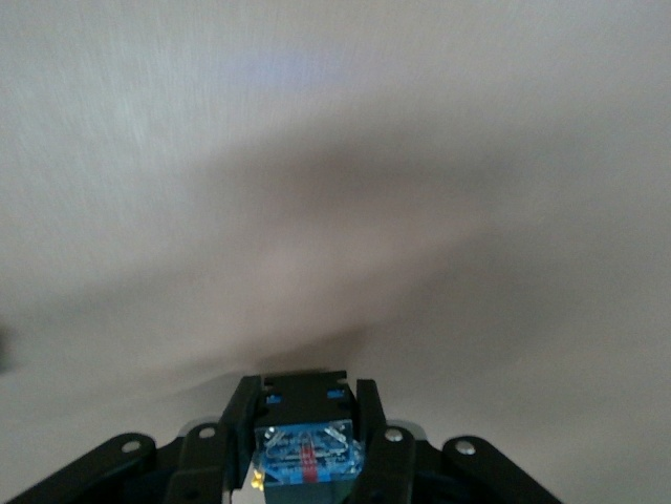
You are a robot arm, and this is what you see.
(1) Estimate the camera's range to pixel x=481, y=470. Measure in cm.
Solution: About 10 centimeters
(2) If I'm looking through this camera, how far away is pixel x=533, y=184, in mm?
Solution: About 152 millimeters
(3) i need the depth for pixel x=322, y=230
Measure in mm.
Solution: About 151 millimeters
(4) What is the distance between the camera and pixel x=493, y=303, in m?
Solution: About 0.16 meters
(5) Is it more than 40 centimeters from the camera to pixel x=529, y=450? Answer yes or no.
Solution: No
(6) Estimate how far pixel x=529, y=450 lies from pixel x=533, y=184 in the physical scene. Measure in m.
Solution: About 0.12 meters
